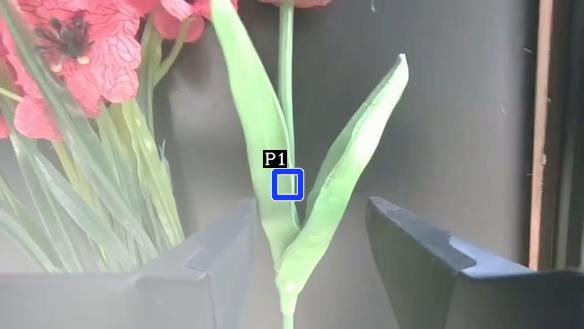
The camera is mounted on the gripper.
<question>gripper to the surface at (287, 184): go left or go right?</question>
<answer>Left.</answer>
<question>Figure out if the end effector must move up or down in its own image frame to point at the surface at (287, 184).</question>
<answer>Up.</answer>
